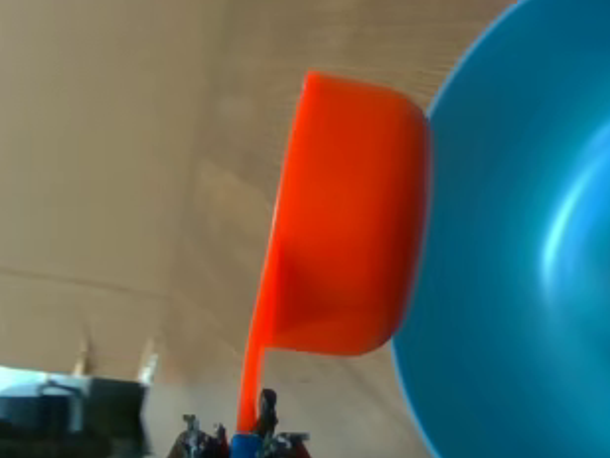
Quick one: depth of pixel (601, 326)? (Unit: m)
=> 0.258 m.
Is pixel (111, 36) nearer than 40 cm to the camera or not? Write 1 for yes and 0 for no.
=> 0
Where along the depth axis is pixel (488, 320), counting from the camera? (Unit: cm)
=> 26.9 cm.
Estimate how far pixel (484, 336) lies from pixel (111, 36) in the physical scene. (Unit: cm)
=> 75.0 cm.
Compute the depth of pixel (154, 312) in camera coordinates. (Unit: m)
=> 1.021 m.
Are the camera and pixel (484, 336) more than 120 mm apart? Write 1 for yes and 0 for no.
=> 1
